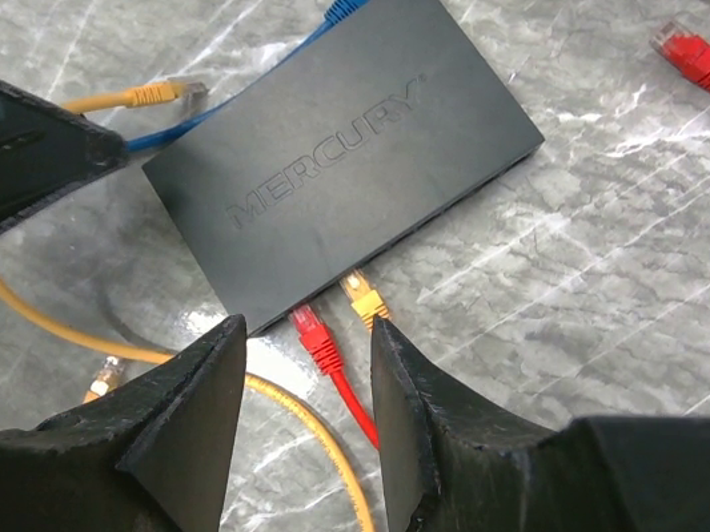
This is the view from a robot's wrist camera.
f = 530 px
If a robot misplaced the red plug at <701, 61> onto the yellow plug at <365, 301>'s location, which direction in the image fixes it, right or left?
Right
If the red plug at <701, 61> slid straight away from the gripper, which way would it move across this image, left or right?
Right
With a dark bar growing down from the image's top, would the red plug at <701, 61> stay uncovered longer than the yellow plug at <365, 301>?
No
